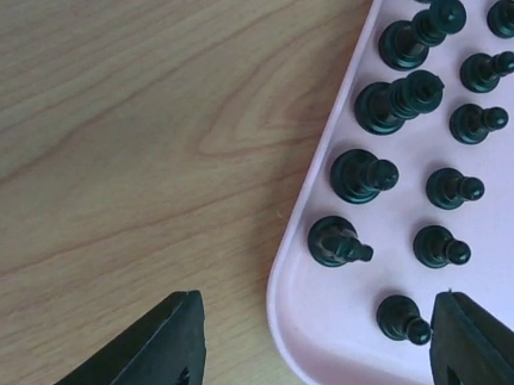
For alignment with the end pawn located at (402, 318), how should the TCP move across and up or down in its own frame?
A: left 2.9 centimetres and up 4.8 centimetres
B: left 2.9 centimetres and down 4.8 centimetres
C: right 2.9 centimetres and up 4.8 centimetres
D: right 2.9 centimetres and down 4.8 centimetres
D
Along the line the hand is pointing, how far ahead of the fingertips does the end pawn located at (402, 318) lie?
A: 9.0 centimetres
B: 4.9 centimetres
B
